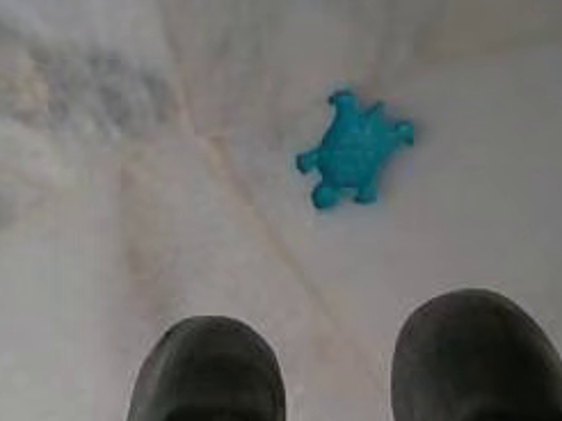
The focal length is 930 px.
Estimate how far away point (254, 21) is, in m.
0.699
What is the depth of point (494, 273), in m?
0.635
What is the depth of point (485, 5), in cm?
66.9
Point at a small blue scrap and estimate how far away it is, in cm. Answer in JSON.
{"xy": [362, 138], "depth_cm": 66.2}
